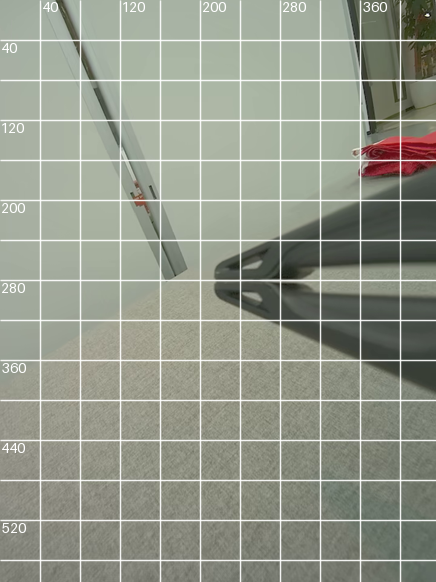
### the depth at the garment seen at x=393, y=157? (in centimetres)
50.9 centimetres

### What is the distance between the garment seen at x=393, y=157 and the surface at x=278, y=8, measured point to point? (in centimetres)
72.1 centimetres

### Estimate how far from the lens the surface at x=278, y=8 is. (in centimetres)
85.7 centimetres

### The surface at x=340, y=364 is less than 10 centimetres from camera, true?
no

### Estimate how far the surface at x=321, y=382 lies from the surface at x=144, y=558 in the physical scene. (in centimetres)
13.6 centimetres

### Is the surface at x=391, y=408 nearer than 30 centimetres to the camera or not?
yes

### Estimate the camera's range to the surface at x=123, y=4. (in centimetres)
61.8 centimetres

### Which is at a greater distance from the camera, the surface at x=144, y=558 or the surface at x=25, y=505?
the surface at x=25, y=505

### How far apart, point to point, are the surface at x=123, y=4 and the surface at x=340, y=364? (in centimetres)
85.4 centimetres

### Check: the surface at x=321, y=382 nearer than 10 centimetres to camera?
no

